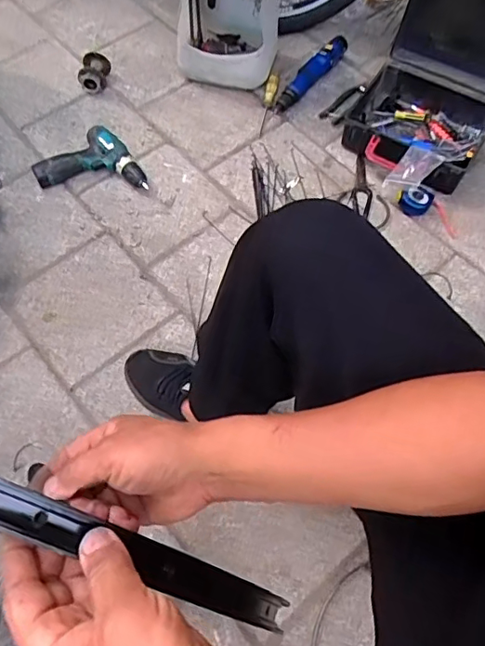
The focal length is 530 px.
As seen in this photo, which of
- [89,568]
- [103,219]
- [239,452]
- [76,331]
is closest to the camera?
[89,568]

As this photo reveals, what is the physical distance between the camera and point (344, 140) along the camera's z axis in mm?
1174

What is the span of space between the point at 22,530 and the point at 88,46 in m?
1.276

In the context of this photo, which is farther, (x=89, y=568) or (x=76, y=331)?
(x=76, y=331)

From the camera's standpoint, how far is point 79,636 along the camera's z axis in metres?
0.285

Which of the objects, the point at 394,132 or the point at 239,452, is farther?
the point at 394,132

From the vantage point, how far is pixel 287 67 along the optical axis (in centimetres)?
126.6

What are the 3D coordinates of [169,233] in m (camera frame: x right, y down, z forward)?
(-0.150, -0.183, 1.083)

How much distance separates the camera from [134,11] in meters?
1.303

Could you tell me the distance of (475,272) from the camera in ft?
3.494

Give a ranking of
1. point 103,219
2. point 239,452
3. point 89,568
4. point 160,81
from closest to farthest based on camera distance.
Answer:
point 89,568 → point 239,452 → point 103,219 → point 160,81

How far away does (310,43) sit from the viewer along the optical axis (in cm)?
131.3

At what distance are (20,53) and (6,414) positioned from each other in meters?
0.904

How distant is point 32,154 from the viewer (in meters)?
1.147

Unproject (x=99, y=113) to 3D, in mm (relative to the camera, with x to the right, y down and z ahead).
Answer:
(-325, -476, 1187)

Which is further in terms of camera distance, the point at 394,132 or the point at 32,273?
the point at 394,132

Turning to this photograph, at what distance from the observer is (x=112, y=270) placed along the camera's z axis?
104.1 cm

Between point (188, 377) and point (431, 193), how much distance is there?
2.161ft

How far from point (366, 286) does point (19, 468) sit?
0.661m

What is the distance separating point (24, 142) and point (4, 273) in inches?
13.19

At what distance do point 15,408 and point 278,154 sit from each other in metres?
0.748

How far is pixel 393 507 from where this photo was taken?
403mm

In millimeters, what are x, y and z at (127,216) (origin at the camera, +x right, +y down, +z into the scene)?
(-238, -222, 1093)
